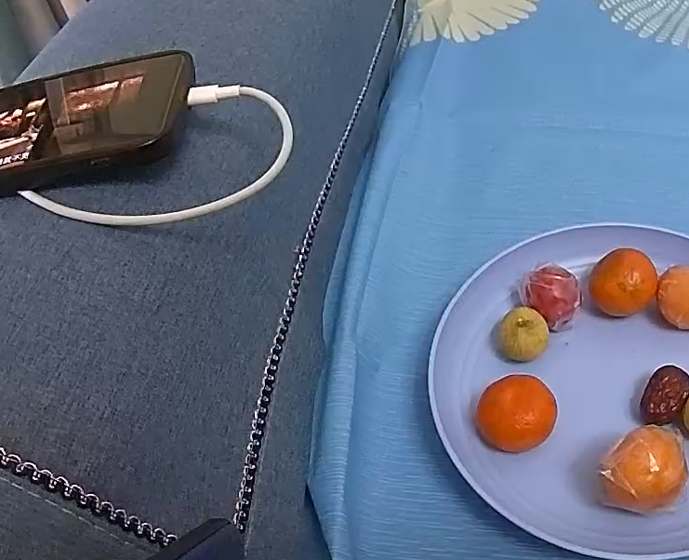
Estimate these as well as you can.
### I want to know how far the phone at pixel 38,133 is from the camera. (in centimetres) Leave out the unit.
28.4

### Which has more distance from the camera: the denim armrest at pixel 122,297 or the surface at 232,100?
surface at 232,100

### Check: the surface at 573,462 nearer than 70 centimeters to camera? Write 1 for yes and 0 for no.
1

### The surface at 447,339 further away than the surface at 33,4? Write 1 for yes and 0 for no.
0

